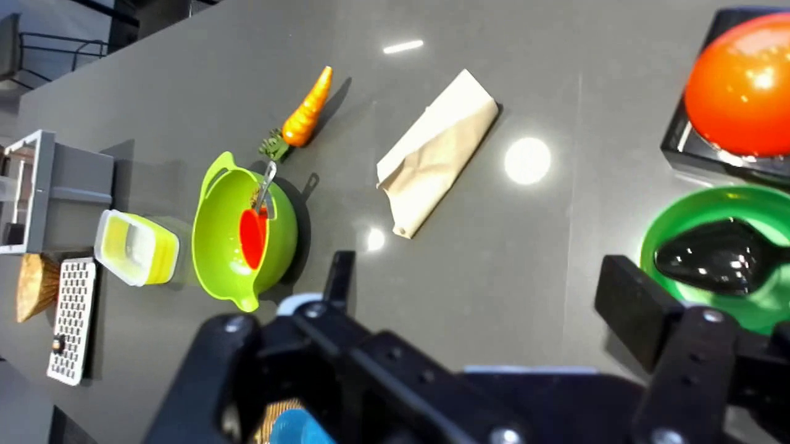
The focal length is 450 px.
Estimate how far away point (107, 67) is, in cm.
117.6
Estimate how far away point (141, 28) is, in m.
2.65
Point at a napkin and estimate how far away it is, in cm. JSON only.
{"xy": [418, 170], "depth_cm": 50.5}
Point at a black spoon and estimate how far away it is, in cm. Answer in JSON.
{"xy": [719, 258], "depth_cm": 34.9}
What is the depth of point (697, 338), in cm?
10.1
